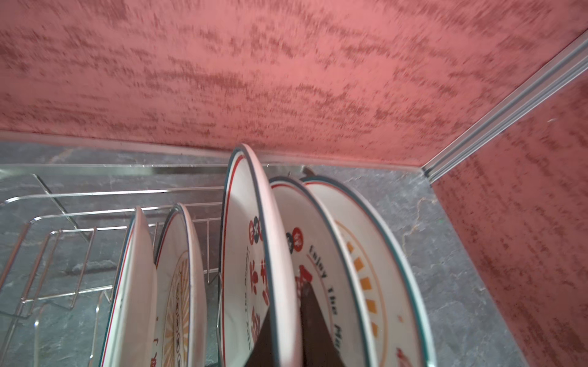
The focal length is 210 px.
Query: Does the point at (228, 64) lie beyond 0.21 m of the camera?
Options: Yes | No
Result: Yes
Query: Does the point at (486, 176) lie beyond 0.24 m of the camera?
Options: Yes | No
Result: Yes
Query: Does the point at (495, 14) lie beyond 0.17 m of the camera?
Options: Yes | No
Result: Yes
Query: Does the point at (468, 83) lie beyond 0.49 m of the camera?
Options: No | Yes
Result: No
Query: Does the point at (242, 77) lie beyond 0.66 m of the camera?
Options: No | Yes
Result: No
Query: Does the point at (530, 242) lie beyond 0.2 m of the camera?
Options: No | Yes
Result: Yes
